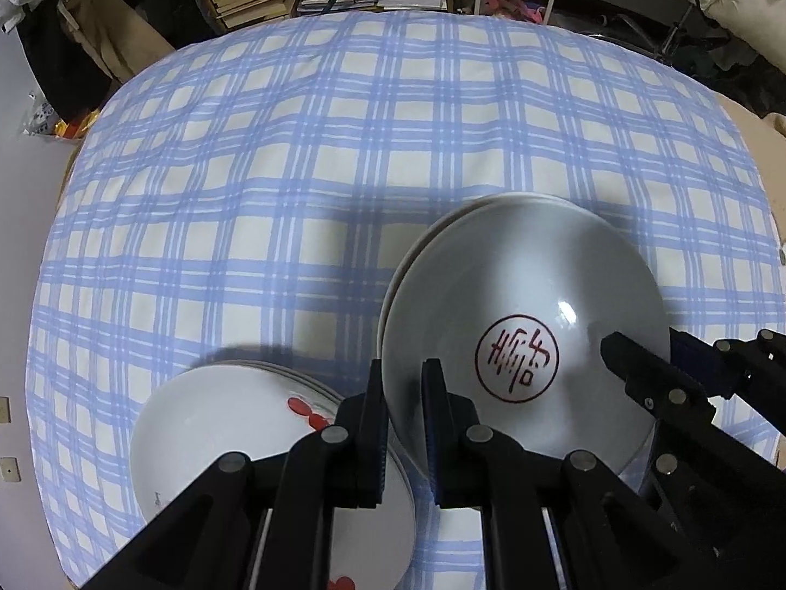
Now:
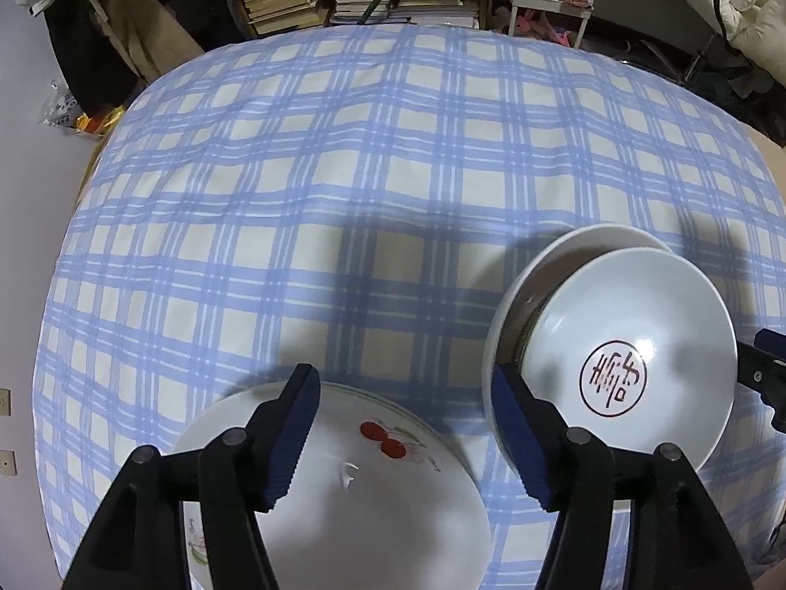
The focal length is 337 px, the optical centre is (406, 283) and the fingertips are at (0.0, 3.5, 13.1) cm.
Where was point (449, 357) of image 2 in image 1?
[370, 336]
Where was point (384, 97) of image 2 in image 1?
[317, 88]
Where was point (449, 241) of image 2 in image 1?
[371, 224]
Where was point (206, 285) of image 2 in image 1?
[163, 279]
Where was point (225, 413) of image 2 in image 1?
[170, 394]
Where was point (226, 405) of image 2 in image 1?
[172, 386]
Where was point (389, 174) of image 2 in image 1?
[317, 163]
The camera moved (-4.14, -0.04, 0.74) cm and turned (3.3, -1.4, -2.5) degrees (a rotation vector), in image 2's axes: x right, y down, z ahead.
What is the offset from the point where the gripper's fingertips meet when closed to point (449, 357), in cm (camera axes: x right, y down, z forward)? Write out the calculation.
Match in image 1: (370, 336)
Lens distortion: small
Corrected for the turn = (370, 336) rotated by (-3.3, 1.4, 2.5) degrees = (375, 354)
Parallax in x = 375 − 449 = -74 px
Pixels from centre = 375 − 406 = -31 px
Depth = (focal length × move right − pixels from centre × move ahead) / parallax = (337 × (-4.14) − (-31) × 0.74) / (-74) = (-1395.18 − (-22.94)) / (-74) = -1372.24 / (-74) = 18.5 cm
Right of the camera = (x − centre x) × depth / focal length = (449 − 406) × 18.5 / 337 = 2.4 cm
Down from the camera = (y − centre y) × depth / focal length = (357 − 283) × 18.5 / 337 = 4.1 cm
Offset = (right, down, depth) − fingertips = (2.4, 4.1, 18.5) − (0.0, 3.5, 13.1) = (2.4, 0.6, 5.4) cm
Between the fingers? no
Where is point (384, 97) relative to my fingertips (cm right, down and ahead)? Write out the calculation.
Match in image 1: (317, 88)
Lens distortion: too large to triangulate
Estimated depth ≈ 23.7 cm
Right of the camera ≈ -1.7 cm
Down from the camera ≈ -14.8 cm
Offset = (right, down, depth) − fingertips = (-1.7, -14.8, 23.7) − (0.0, 3.5, 13.1) = (-1.7, -18.3, 10.6) cm
Between the fingers? no
